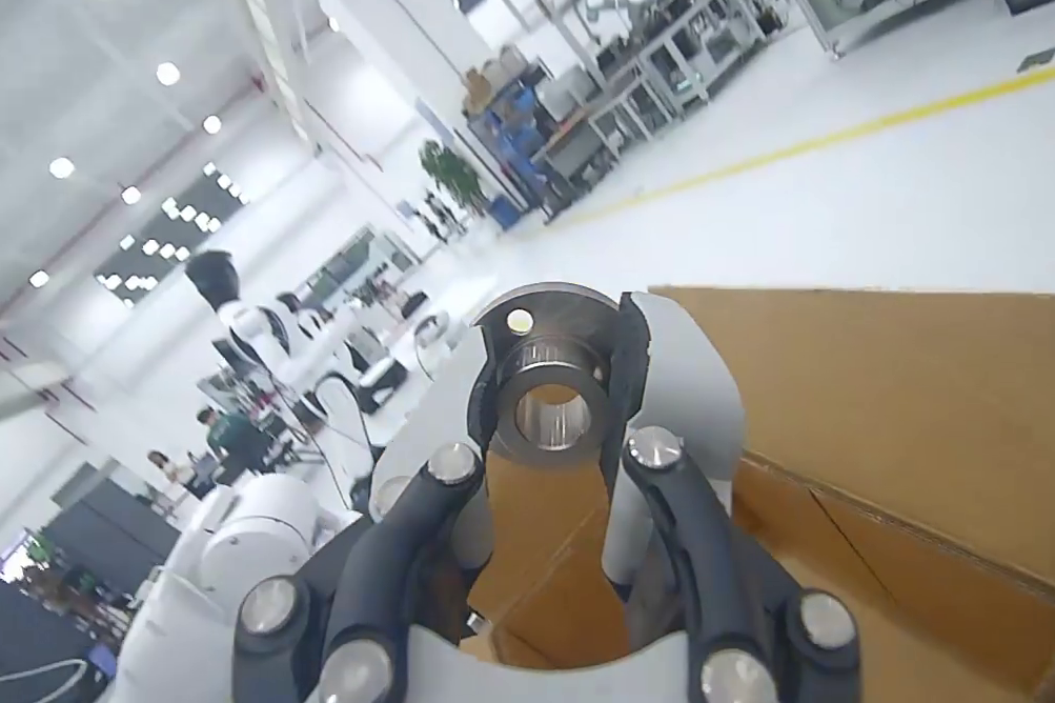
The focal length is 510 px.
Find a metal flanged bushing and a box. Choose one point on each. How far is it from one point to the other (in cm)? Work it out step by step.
Metal flanged bushing: at (552, 336), depth ≈ 13.0 cm
Box: at (940, 463), depth ≈ 21.7 cm
Gap in the image plane ≈ 18.3 cm
Depth gap = 21.7 − 13.0 = 8.7 cm
Distance = √(gap in the image plane² + depth gap²) = √(18.3² + 8.7²) = 20.3 cm
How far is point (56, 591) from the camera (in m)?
3.91
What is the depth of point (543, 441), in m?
0.13
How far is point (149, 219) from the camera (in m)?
7.09
